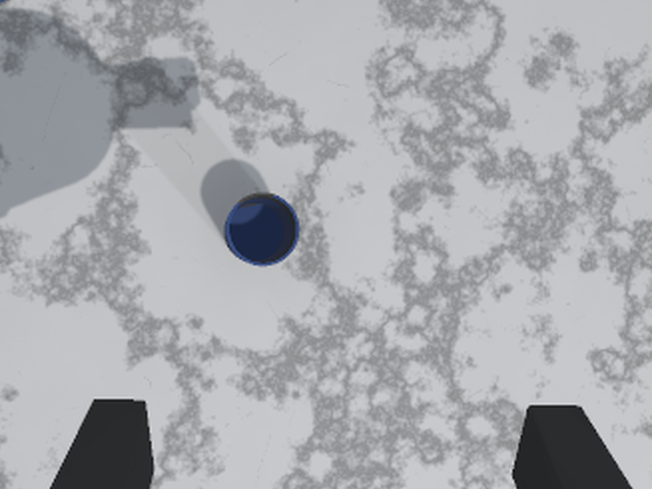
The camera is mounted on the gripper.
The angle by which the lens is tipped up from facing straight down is 10°.
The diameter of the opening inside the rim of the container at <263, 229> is 3.0 centimeters.
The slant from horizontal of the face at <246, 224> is 0°.
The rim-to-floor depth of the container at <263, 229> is 4.9 centimeters.
